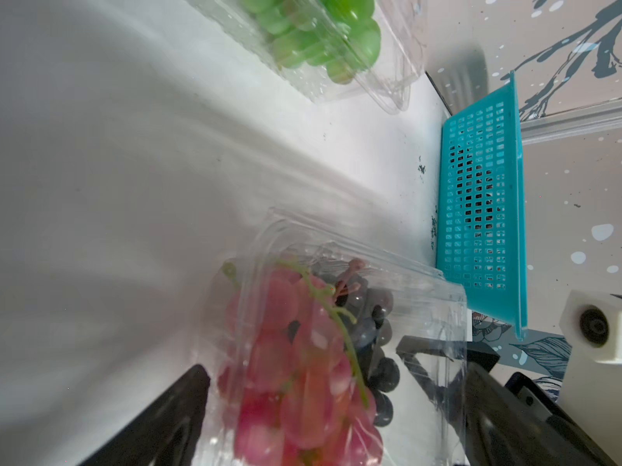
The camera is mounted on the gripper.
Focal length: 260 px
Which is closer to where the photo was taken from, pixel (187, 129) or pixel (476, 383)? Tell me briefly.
Pixel (476, 383) is nearer the lens.
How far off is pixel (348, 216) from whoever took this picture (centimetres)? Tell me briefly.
It's roughly 21.2 cm from the lens.
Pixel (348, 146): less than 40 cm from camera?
yep
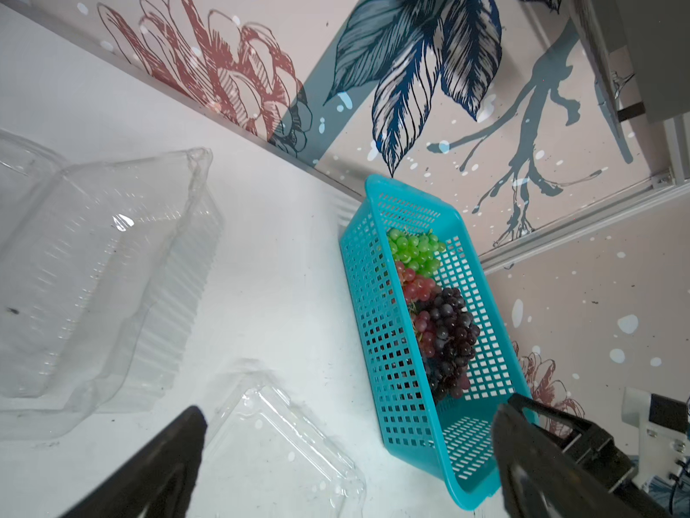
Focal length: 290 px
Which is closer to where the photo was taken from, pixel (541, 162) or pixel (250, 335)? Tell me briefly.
Pixel (250, 335) is nearer the lens.
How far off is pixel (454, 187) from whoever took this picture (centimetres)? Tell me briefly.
It's roughly 59.2 cm from the lens.
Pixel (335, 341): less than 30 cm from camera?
nope
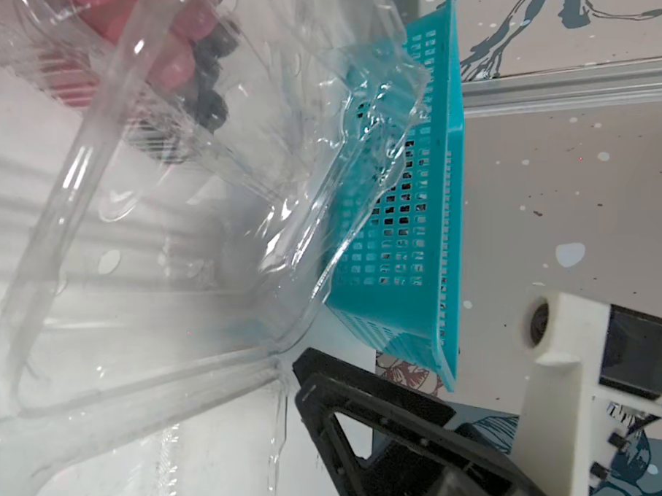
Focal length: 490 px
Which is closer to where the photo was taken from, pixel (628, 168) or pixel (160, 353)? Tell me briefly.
Pixel (160, 353) is nearer the lens.
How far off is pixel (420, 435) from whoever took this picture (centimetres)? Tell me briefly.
It's roughly 21.4 cm from the lens.
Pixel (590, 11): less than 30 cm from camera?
nope
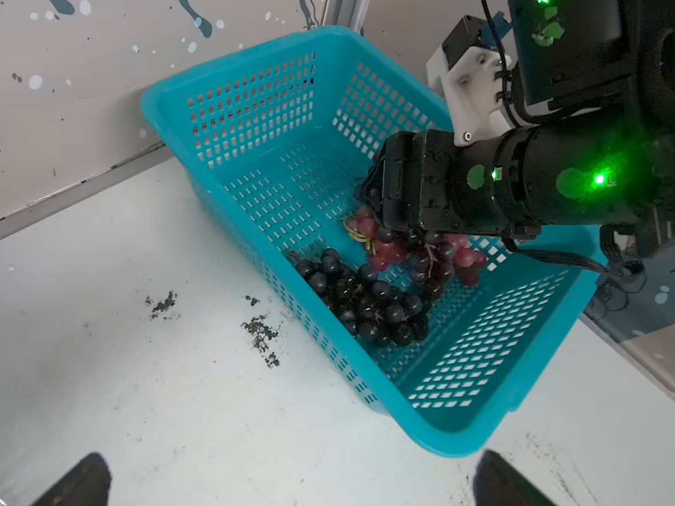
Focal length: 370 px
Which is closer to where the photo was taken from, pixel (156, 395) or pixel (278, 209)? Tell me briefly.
Pixel (156, 395) is nearer the lens.
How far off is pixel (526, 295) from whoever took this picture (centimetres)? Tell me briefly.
It's roughly 35.6 cm from the lens.
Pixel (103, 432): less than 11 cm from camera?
nope
